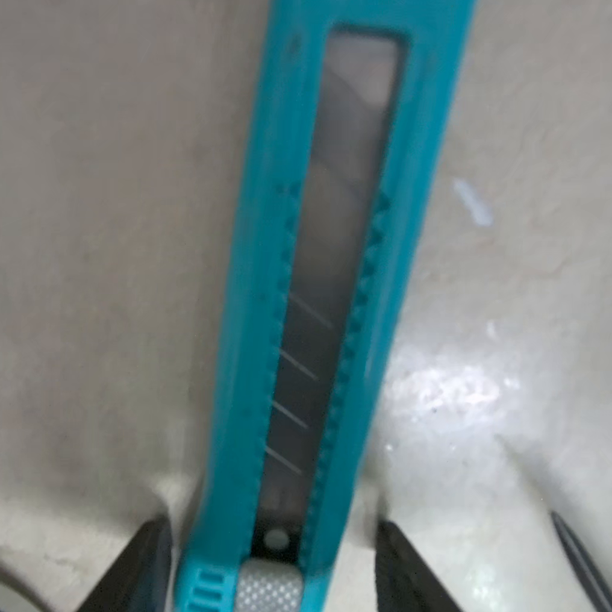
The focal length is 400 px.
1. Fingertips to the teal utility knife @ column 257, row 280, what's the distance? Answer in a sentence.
The gap from the gripper tips to the teal utility knife @ column 257, row 280 is around 6.3 centimeters.
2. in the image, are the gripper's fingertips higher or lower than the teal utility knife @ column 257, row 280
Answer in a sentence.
The gripper's fingertips are lower in the image.
